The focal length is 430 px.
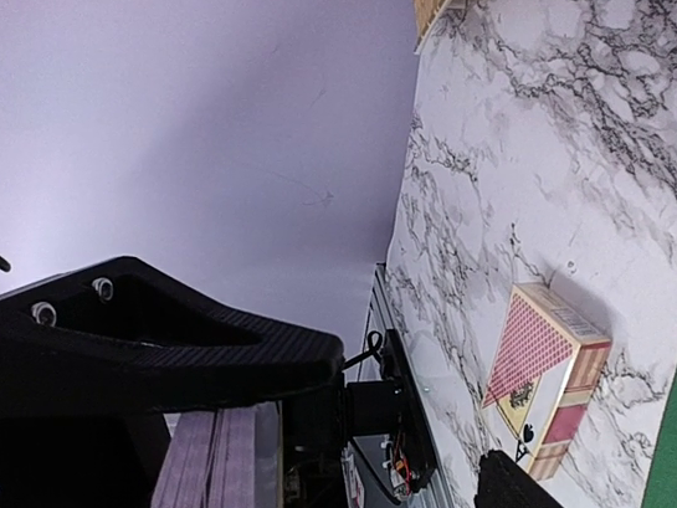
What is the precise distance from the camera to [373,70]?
46.6 centimetres

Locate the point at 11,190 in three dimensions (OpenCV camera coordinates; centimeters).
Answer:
(-46.8, -9.3, 48.5)

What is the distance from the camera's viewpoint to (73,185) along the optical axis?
499 millimetres

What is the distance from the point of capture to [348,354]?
0.719 metres

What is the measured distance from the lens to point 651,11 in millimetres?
125

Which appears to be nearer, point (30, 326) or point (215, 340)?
point (30, 326)

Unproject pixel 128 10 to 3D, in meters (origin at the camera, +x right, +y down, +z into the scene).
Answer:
(-0.238, -0.277, 0.392)

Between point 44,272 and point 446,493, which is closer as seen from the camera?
point 446,493

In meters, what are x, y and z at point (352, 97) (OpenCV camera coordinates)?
(0.016, -0.185, 0.483)

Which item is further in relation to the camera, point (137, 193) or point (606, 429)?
point (137, 193)

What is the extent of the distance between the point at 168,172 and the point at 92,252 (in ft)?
0.610

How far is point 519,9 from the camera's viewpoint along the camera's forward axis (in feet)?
0.747

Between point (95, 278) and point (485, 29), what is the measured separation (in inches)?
11.89

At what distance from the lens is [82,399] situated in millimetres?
65

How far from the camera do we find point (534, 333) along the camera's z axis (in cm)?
19.5

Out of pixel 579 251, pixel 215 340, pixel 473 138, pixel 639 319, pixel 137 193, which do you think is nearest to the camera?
pixel 215 340

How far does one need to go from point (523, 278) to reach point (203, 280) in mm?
481

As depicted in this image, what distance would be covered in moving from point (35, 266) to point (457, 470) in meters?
0.649

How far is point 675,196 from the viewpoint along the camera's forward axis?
0.418 ft

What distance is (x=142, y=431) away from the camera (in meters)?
0.120

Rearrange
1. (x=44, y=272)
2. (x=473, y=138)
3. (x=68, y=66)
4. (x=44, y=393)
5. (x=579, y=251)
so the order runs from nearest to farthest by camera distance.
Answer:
(x=44, y=393)
(x=579, y=251)
(x=473, y=138)
(x=68, y=66)
(x=44, y=272)

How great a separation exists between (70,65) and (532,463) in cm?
58.5

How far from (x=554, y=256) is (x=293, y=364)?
0.611 feet
